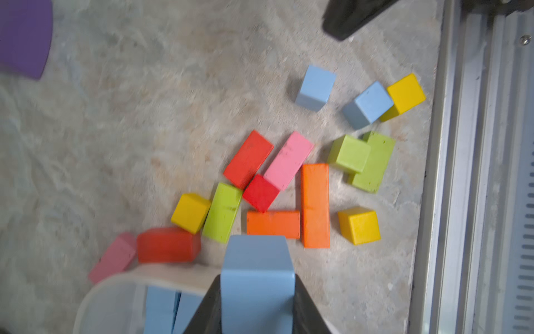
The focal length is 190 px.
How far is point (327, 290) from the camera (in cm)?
22.0
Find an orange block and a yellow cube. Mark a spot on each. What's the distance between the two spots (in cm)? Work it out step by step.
Orange block: pixel (271, 223), depth ≈ 20.5 cm
Yellow cube: pixel (407, 93), depth ≈ 18.9 cm
Difference in the image plane ≈ 18.8 cm
Depth difference = 20.5 - 18.9 = 1.6 cm
Total distance = sqrt(difference in the image plane^2 + depth difference^2) = sqrt(18.8^2 + 1.6^2) = 18.9 cm
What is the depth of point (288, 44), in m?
0.218
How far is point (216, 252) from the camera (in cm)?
21.8
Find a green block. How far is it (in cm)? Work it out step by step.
Pixel: (225, 203)
Opposite edges: (213, 239), (231, 186)
Size in the image = sqrt((231 - 213)^2 + (239 - 186)^2) = 56 px
Actual size ≈ 5.9 cm
Depth = focal length * actual size / size in the image = 190 * 5.9 / 56 = 20.0 cm
